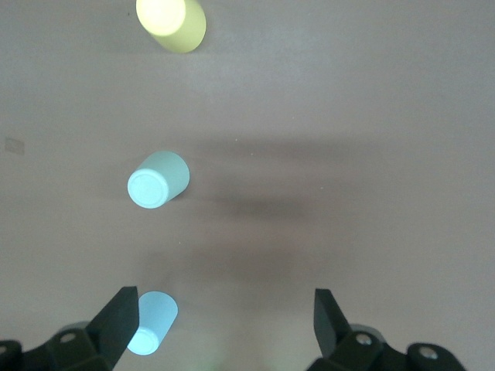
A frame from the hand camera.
- the green cup near x=159, y=179 horizontal offset from tool tip: Left 0.105 m
- gripper tip distance to the blue cup near x=152, y=323: 0.395 m
- lateral move to align with the yellow cup near x=171, y=22: Left 0.076 m
- Image up/down needed from the gripper's centerline for the yellow cup near x=171, y=22: Up
- measured depth of the yellow cup near x=171, y=22: 0.338 m
- the green cup near x=159, y=179 distance along gripper axis: 0.238 m
